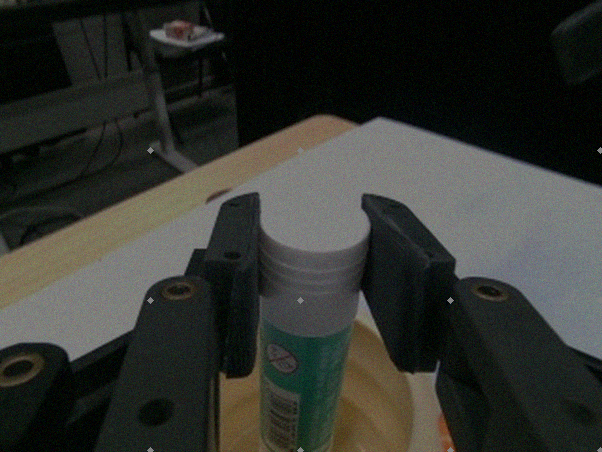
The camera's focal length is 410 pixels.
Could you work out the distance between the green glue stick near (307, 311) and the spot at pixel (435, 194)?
34.1 centimeters.
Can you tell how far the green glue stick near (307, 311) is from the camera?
9.8 centimeters.
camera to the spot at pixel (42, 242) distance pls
38.1 centimeters.
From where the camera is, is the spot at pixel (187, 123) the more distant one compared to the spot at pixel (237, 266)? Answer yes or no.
Yes.
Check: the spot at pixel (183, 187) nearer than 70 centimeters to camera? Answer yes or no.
Yes.
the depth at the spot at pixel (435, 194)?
40.9 centimeters.
